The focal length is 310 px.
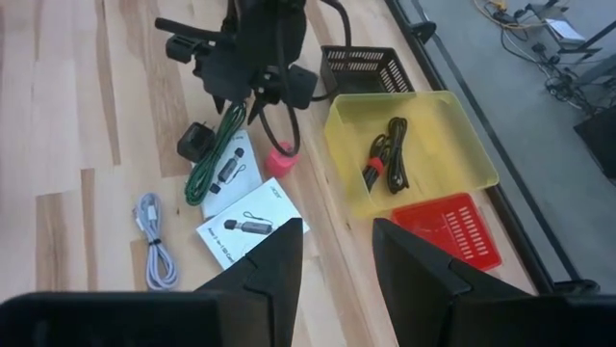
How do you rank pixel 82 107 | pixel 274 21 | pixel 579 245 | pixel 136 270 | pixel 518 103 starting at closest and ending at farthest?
pixel 274 21 < pixel 136 270 < pixel 82 107 < pixel 579 245 < pixel 518 103

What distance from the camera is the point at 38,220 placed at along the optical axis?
1.119 feet

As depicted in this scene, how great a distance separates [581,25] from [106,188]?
13.073 ft

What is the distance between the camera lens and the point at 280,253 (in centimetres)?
7.7

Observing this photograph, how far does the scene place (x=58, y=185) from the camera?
362 mm

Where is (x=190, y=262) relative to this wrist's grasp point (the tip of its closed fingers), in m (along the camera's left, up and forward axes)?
(0.152, -0.085, 0.262)

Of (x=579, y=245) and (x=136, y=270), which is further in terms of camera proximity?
(x=579, y=245)

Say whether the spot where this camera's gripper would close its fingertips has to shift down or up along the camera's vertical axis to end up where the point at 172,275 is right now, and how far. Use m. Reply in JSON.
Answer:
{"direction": "down", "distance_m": 0.095}

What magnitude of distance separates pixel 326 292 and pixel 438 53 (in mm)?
2396

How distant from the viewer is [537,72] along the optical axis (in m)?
2.654

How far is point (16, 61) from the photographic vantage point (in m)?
0.408

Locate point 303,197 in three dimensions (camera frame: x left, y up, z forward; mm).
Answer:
(8, -31, 456)

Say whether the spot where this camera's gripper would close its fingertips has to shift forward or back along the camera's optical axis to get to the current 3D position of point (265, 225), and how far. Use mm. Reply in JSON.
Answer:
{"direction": "forward", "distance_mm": 281}

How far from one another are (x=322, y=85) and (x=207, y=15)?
236 millimetres

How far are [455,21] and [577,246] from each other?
1.912 meters

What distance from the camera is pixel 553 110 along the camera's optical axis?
2472mm

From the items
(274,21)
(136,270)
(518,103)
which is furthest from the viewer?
(518,103)

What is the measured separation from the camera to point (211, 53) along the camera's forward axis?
33.3cm

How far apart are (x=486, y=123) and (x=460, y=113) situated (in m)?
1.868

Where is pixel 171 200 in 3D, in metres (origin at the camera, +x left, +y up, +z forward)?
(0.173, -0.032, 0.395)

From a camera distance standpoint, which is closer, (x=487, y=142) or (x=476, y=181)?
(x=476, y=181)

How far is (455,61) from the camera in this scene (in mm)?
2360

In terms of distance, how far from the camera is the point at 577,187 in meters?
2.131

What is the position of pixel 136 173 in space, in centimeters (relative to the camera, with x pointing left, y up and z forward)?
(21.9, 0.3, 39.5)

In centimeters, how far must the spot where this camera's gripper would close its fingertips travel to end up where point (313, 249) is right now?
32.8

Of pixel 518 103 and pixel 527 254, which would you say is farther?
pixel 518 103

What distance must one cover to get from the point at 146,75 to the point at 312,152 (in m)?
0.271
